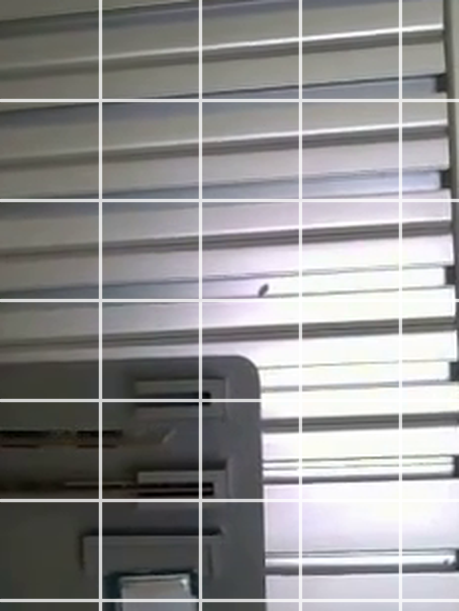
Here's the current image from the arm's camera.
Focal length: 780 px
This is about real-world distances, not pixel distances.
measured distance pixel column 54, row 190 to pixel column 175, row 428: 12 cm.
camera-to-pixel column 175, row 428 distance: 32 cm.
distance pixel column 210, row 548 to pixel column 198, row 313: 10 cm.
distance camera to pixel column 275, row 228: 34 cm.
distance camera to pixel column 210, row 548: 31 cm.
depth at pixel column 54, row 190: 34 cm.
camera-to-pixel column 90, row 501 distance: 32 cm.
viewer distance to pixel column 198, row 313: 34 cm.
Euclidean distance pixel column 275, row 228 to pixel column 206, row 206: 3 cm.
